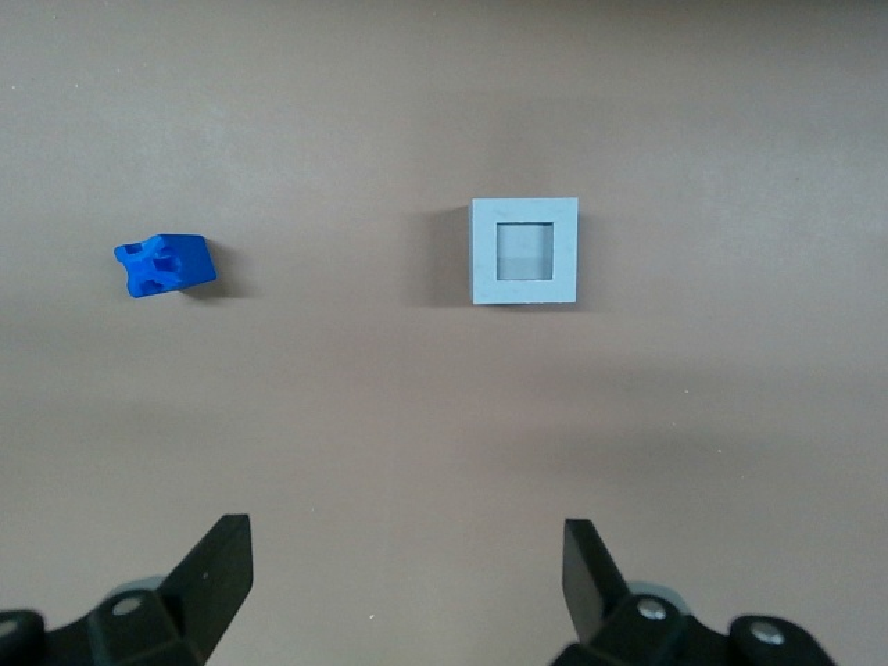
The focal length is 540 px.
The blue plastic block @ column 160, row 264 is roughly 4.7 centimetres across.
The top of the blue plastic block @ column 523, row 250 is 8.0 centimetres above the work surface.
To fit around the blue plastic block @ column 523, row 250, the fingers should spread 9.2 centimetres.
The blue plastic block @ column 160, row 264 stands 8.8 centimetres high.
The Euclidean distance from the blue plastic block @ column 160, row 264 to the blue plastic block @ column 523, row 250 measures 31.5 centimetres.
